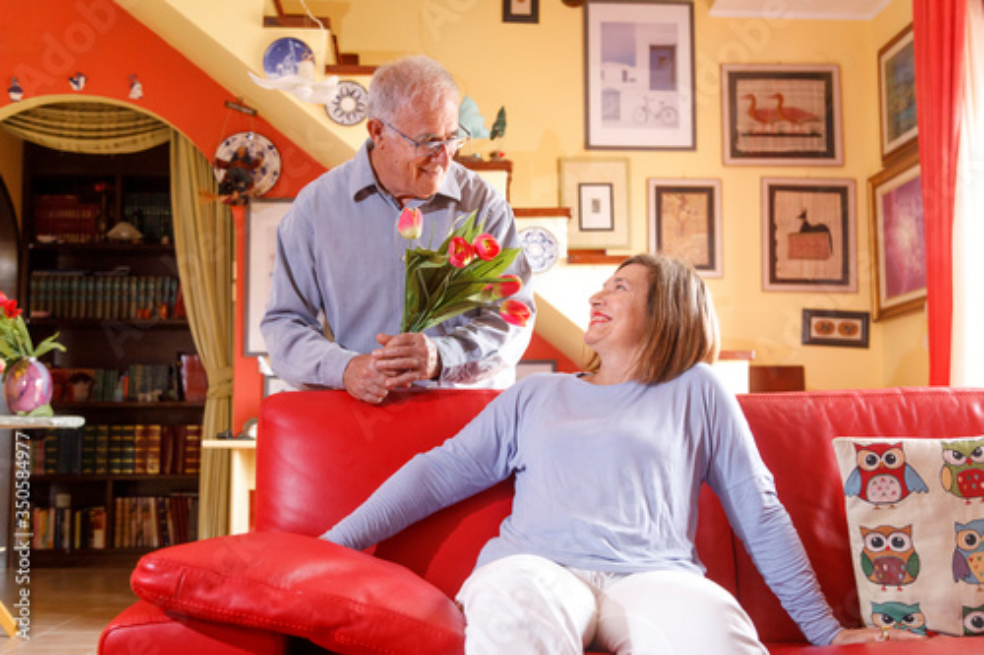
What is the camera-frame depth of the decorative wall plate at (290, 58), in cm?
470.3
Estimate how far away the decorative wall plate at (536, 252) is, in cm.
482.8
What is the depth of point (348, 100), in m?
4.727
